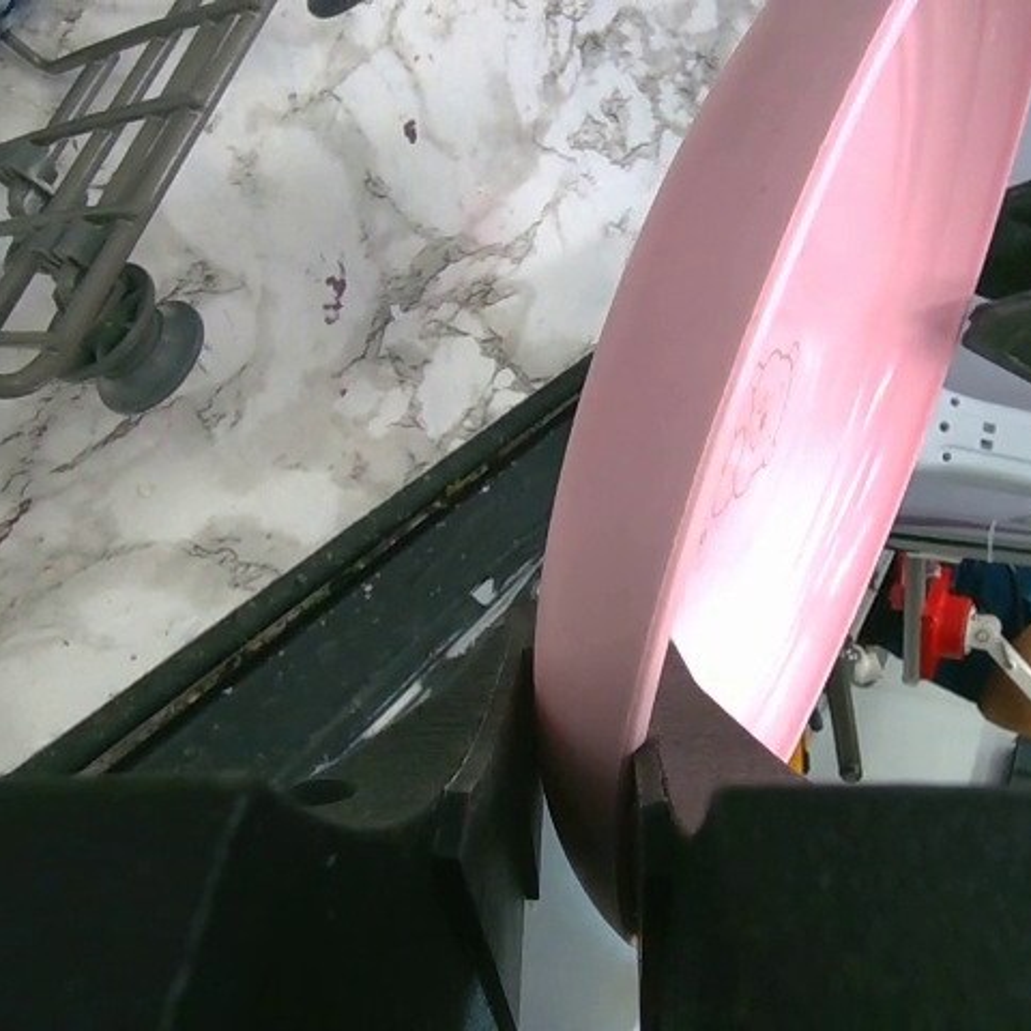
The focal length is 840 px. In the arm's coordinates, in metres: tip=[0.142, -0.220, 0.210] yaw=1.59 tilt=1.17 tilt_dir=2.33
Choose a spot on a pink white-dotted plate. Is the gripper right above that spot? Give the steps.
Pink white-dotted plate: at (709, 441)
Where the gripper would land: (16, 523)
Offset right in the image ≈ -0.045 m, ignoring height (the point only appears right of the landing spot because of the viewpoint)
Offset up in the image ≈ 0.040 m
Image right, in the arm's axes = (cos(yaw), sin(yaw)) = (cos(1.59), sin(1.59)) = (-0.019, 1.000)
Image up, in the arm's axes = (-sin(yaw), cos(yaw)) = (-1.000, -0.019)
Move = offset right × image right + offset up × image up = -0.045 × (-0.019, 1.000) + 0.040 × (-1.000, -0.019) = (-0.039, -0.046) m
Goal = tip + move = (0.142, -0.220) + (-0.039, -0.046) = (0.103, -0.266) m
Length of the move = √((-0.039)² + (-0.046)²) = 0.060 m
Lined up (within 0.02 m)? 0.060 ≥ 0.02, so no
